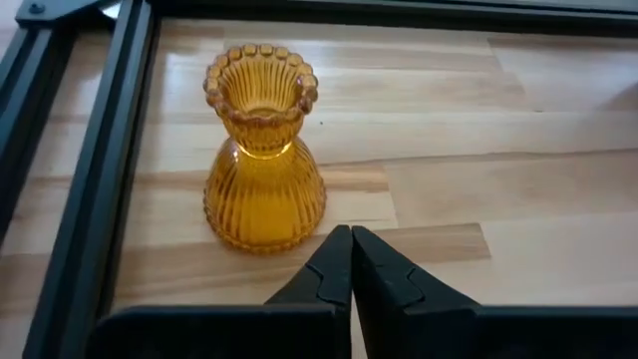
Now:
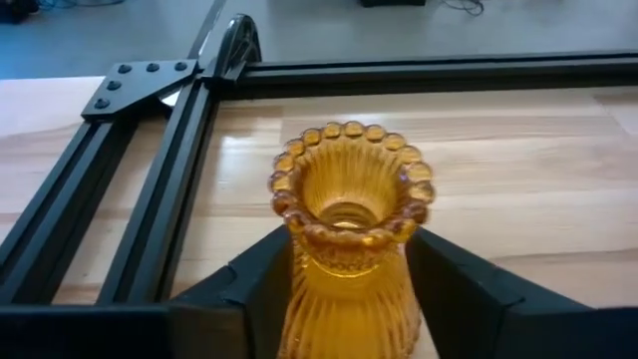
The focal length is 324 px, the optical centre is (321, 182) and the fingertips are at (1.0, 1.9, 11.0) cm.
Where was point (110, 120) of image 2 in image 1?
[49, 26]
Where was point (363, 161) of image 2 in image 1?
[273, 73]
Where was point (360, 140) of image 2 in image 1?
[271, 57]
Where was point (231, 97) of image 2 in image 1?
[174, 14]
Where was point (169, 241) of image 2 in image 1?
[128, 144]
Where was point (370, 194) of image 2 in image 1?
[280, 100]
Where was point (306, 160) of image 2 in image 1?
[231, 70]
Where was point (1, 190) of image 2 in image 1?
out of view
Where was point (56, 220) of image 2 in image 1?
[14, 120]
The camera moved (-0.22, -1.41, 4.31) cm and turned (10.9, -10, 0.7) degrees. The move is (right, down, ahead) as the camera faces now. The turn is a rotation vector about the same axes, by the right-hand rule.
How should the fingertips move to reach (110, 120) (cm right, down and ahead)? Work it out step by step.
In image 1: (49, 26)
Lens distortion: small
Without the rotation = (49, 26) rotated by (-10.9, 10, -0.7) degrees = (146, 111)
Parallax in x = 146 - 110 = 36 px
Pixels from centre = 146 - 321 = -175 px
Depth = (focal length · move right - pixels from centre · move ahead) / parallax = (324 · (-0.22) - (-175) · 4.31) / 36 = (-71.28 - (-754.25)) / 36 = 682.97 / 36 = 19.0 cm
Right of the camera ≈ -12.6 cm
Down from the camera ≈ -3.7 cm
From the fingertips = (right, down, depth) - fingertips = (-12.6, -3.7, 19.0) - (1.0, 1.9, 11.0) = (-13.6, -5.6, 8.0) cm
If I closed now, would that point be between the fingertips? no
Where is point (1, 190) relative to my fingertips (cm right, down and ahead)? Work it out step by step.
In image 1: out of view, so can't triangulate
Depth ≈ 17.4 cm
Right of the camera ≈ -17.4 cm
Down from the camera ≈ 0.5 cm
From the fingertips = (right, down, depth) - fingertips = (-17.4, 0.5, 17.4) - (1.0, 1.9, 11.0) = (-18.4, -1.4, 6.4) cm
If I closed now, would that point be between the fingertips? no
